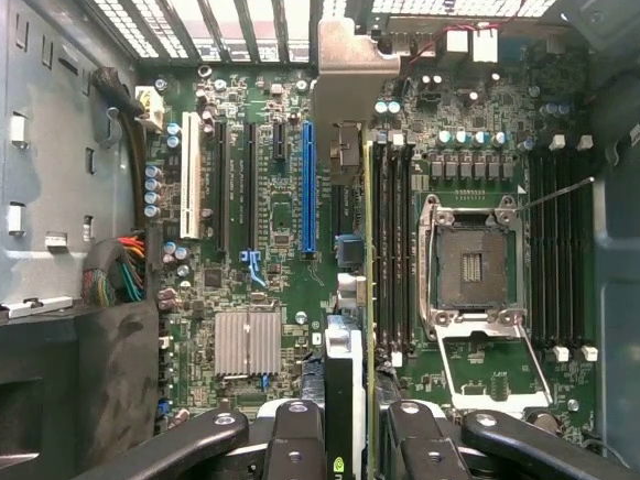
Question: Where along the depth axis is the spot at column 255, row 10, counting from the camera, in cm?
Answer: 24.3 centimeters.

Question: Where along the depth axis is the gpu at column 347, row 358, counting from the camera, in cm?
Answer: 12.1 centimeters.

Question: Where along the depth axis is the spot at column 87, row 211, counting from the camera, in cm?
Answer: 24.4 centimeters.

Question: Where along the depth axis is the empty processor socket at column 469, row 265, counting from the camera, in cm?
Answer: 30.7 centimeters.

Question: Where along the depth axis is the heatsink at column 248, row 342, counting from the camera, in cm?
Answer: 29.8 centimeters.

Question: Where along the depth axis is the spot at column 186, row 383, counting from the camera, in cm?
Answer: 30.0 centimeters.

